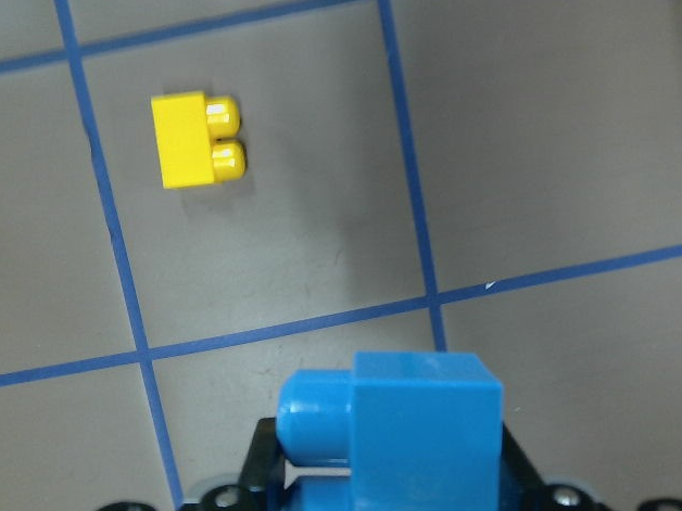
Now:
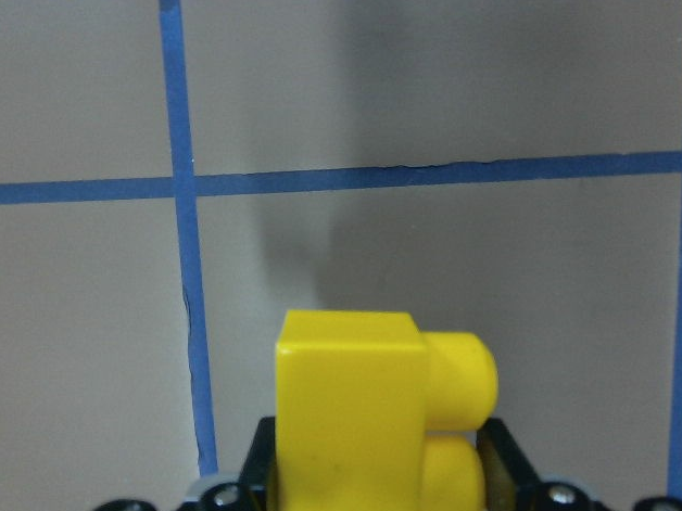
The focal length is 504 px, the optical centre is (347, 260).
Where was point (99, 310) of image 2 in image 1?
[32, 156]
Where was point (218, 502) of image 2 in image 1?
on the gripper
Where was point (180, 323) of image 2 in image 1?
[85, 157]
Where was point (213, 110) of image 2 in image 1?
[84, 18]
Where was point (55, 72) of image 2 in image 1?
out of view
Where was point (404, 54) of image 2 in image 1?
out of view
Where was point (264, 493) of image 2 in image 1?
on the gripper
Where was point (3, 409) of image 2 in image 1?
out of view
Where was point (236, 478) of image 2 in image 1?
on the gripper
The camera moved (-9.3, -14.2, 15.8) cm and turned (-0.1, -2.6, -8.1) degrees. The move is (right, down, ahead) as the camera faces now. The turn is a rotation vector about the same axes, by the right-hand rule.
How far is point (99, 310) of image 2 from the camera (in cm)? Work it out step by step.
In image 1: (32, 156)
Lens distortion: small
Without the rotation = (32, 156) rotated by (0.1, 2.6, 8.1) degrees = (80, 117)
Parallax in y = 117 - 310 = -193 px
Pixels from centre = 117 - 260 = -143 px
Depth = (focal length × move down - pixels from centre × move ahead) / parallax = (504 × (-14.2) - (-143) × 15.8) / (-193) = (-7156.8 - (-2259.4)) / (-193) = -4897.4 / (-193) = 25.4 cm
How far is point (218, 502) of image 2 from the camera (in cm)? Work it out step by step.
In image 1: it moves with the camera, so can't triangulate
Estimated depth ≈ 10.7 cm
